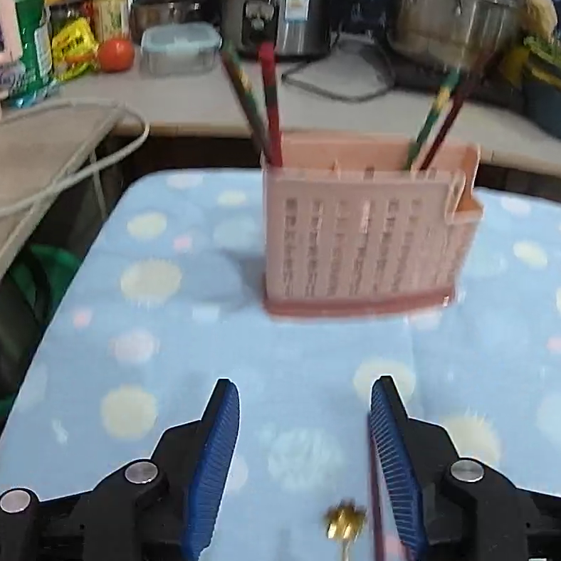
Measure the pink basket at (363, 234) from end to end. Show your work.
Actual span ≈ 15.6 cm
Edge pixels: (372, 136), (375, 313)
Span in pixels = √((375 - 372)² + (313 - 136)²) = 177 px
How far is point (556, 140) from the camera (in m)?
0.713
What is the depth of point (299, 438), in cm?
30.6
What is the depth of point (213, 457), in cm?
9.1
